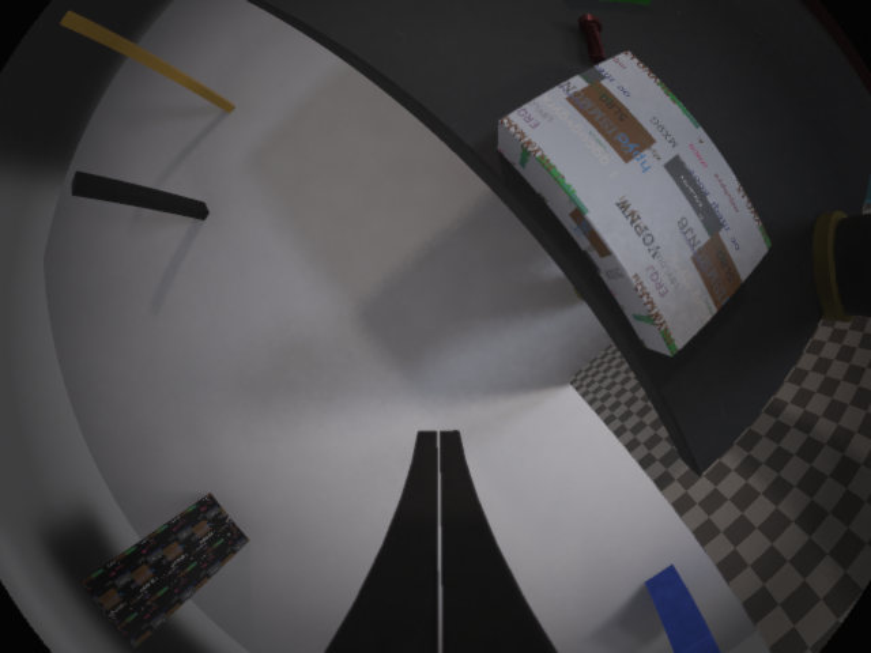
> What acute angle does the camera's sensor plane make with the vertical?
79°.
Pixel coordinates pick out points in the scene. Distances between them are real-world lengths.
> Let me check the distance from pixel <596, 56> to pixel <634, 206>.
10.7cm.
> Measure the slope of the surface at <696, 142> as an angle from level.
0°.
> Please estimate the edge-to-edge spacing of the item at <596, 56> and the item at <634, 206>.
1.0cm.
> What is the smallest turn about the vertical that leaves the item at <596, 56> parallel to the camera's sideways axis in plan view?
85°.
